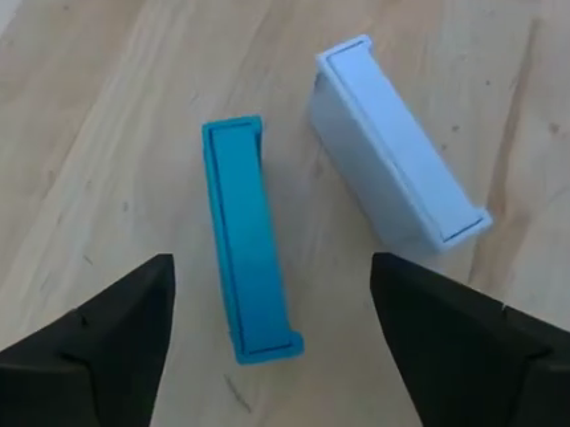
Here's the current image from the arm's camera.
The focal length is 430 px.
The Euclidean distance from the gripper fingertips to the pale blue bar seen at (397, 167) is 4.0 cm.
Viewed through the wrist-mounted camera, the cyan bar seen at (248, 242) is displaced vertically from the gripper's boresight by 0.8 cm up.
